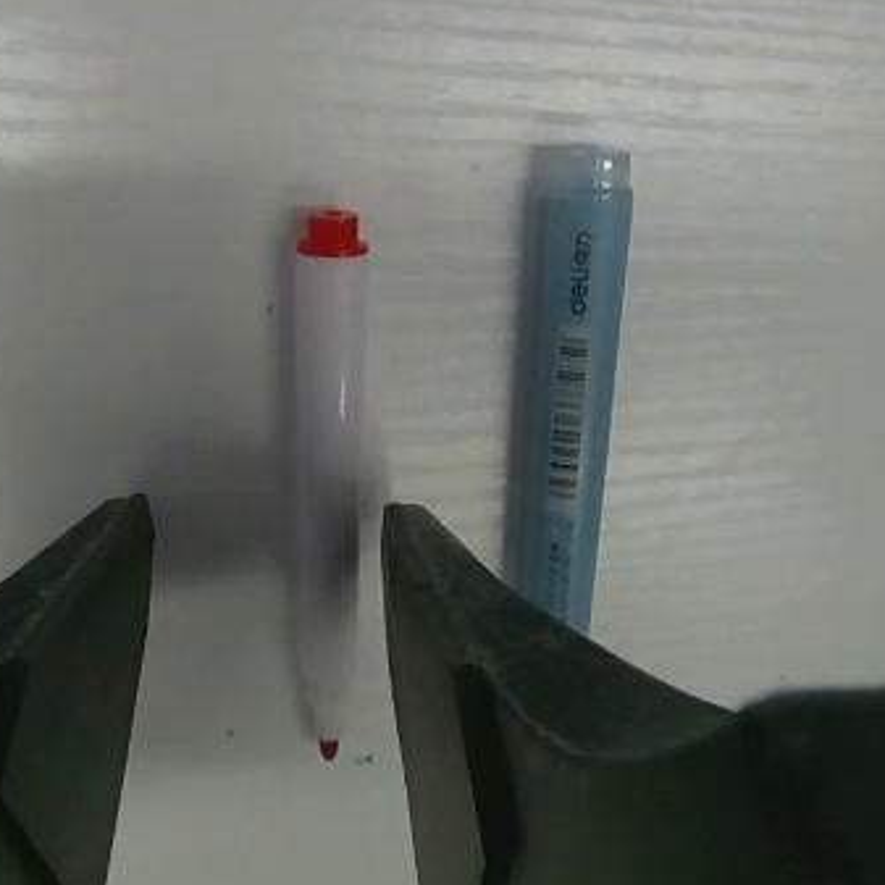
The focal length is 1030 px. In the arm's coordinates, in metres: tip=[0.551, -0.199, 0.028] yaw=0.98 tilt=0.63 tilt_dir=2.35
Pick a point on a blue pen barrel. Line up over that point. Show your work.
Blue pen barrel: pixel (573, 395)
Going straight down, the gripper lands at: (260, 507)
Gap right in the picture ≈ 0.043 m
Gap up in the picture ≈ 0.018 m
Picture right, in the arm's axes = (cos(yaw), sin(yaw)) = (cos(0.98), sin(0.98)) = (0.557, 0.830)
Picture up, in the arm's axes = (-sin(yaw), cos(yaw)) = (-0.830, 0.557)
Move = gap right · picture right + gap up · picture up = 0.043 · (0.557, 0.830) + 0.018 · (-0.830, 0.557) = (0.009, 0.046) m
Target = tip + move = (0.551, -0.199) + (0.009, 0.046) = (0.560, -0.153) m
Length of the move = √(0.009² + 0.046²) = 0.047 m
Lined up already (within 0.02 m)? 0.047 ≥ 0.02, so no
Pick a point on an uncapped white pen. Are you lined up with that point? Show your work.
Uncapped white pen: pixel (329, 474)
Going straight down, the gripper lands at: (260, 507)
Gap right in the picture ≈ 0.009 m
Gap up in the picture ≈ 0.006 m
Picture right, in the arm's axes = (cos(yaw), sin(yaw)) = (cos(0.98), sin(0.98)) = (0.557, 0.830)
Picture up, in the arm's axes = (-sin(yaw), cos(yaw)) = (-0.830, 0.557)
Move = gap right · picture right + gap up · picture up = 0.009 · (0.557, 0.830) + 0.006 · (-0.830, 0.557) = (0.000, 0.011) m
Target = tip + move = (0.551, -0.199) + (0.000, 0.011) = (0.551, -0.188) m
Length of the move = √(0.000² + 0.011²) = 0.011 m
Lined up (within 0.02 m)? 0.011 < 0.02, so yes
